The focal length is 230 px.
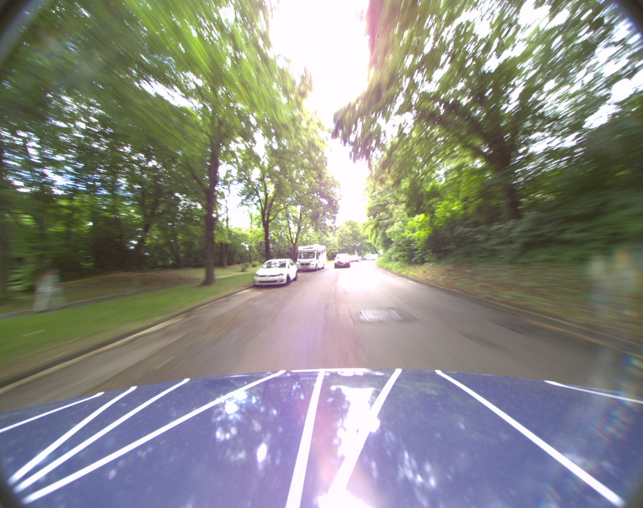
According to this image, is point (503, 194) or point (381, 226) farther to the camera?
point (381, 226)

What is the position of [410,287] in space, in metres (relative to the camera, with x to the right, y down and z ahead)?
(4.15, 1.49, 10.73)

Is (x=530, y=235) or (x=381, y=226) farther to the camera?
(x=381, y=226)

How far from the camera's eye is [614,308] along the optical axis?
170 inches

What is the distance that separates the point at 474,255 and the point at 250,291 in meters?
10.7

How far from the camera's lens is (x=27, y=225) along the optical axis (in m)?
16.8

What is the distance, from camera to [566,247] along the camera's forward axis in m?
6.71

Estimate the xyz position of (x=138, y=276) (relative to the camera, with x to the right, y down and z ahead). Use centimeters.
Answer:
(-1467, 162, 1795)

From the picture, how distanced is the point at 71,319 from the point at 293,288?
7926mm

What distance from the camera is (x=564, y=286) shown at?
5.68 meters

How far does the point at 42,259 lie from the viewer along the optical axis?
11.9 m

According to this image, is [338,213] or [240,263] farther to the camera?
[240,263]

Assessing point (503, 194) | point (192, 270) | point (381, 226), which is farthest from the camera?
point (381, 226)

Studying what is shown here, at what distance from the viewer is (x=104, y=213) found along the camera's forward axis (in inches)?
717

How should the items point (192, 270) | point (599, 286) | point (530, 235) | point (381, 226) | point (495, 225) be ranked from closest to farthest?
1. point (599, 286)
2. point (530, 235)
3. point (495, 225)
4. point (192, 270)
5. point (381, 226)

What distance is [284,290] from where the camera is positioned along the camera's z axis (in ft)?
37.5

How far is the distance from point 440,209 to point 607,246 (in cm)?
757

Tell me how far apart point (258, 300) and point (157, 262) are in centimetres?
1923

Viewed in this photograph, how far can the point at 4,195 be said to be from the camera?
8.42 meters

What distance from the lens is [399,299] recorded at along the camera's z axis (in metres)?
8.19

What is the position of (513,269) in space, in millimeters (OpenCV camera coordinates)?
(6574, 467, 7800)

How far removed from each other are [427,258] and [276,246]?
31419mm

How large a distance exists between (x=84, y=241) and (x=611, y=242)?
102ft
